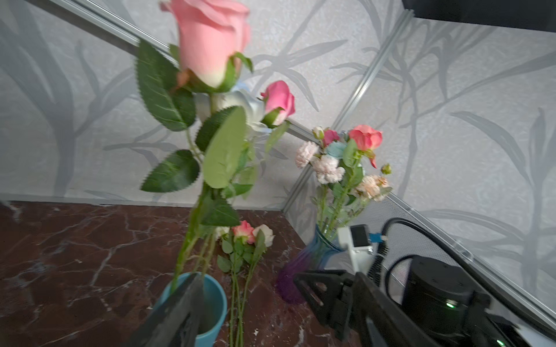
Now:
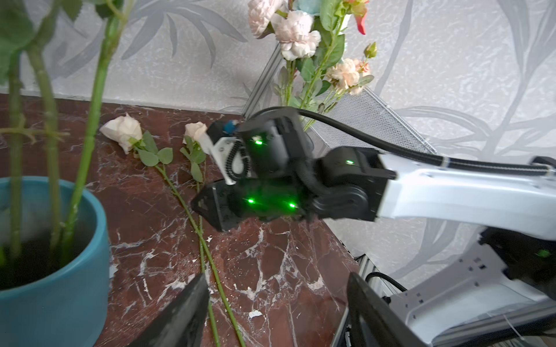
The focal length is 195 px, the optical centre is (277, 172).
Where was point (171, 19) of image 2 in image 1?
hidden
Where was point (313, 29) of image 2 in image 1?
[338, 166]
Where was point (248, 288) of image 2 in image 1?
out of view
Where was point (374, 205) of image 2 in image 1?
moved
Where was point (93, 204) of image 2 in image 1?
[220, 289]
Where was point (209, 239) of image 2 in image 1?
[256, 333]
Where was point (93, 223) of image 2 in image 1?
[217, 303]
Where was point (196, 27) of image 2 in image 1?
[254, 155]
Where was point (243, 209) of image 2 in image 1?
moved
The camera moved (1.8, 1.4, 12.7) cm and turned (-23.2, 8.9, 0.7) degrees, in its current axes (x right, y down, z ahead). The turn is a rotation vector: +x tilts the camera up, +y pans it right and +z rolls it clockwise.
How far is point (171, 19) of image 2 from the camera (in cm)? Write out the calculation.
In image 1: hidden, so can't triangulate
Estimated depth ≈ 47.2 cm
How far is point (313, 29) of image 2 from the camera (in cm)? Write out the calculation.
In image 1: (338, 166)
Lens distortion: small, but non-square pixels can throw off triangulation
Estimated depth ≈ 31.8 cm
